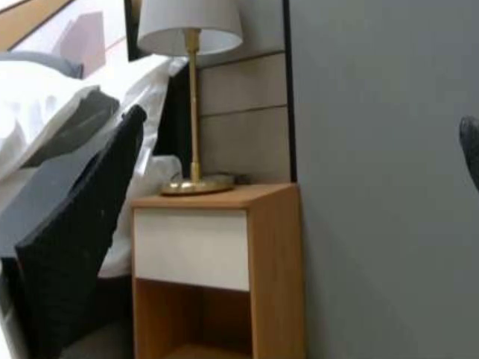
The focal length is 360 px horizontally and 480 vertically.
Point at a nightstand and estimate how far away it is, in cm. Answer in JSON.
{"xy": [216, 256], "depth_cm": 89.5}
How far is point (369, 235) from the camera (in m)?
1.042
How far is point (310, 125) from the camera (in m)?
1.121
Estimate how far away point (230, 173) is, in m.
1.258
